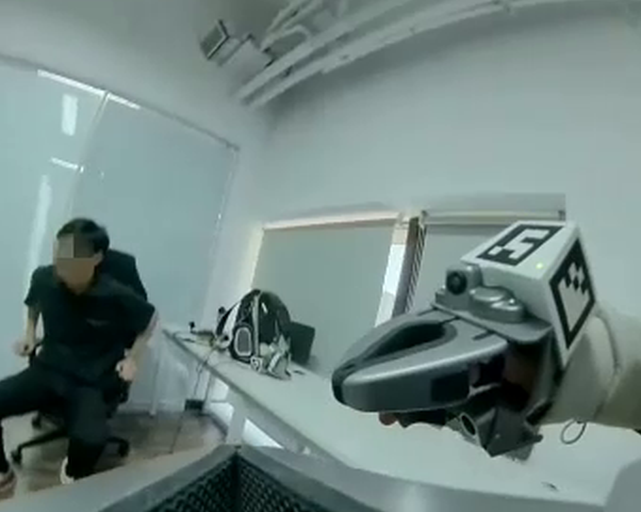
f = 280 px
Report the depth value at the surface at (16,413). Measure in metres.
0.559 m
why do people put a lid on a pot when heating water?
A lid traps heat and steam, so the water boils faster and uses less energy.
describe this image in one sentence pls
A wide-angle view of a white room with a person in dark clothes on an office chair, a long white desk with a backpack on it, and a grey gripper-like device carrying a marker cube on the right.
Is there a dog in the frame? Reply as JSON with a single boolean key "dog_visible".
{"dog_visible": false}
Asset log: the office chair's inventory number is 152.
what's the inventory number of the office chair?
The office chair's inventory number is 152.
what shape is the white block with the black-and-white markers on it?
It's roughly a cube.
